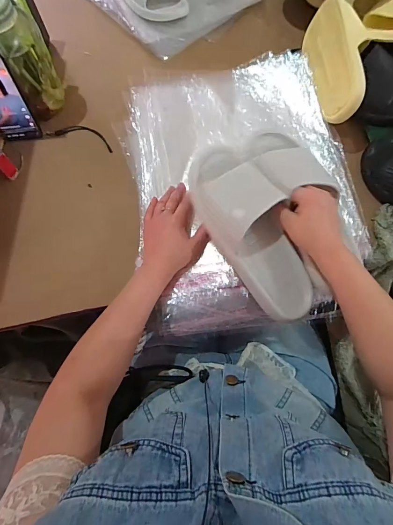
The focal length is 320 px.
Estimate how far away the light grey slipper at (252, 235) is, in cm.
46.1
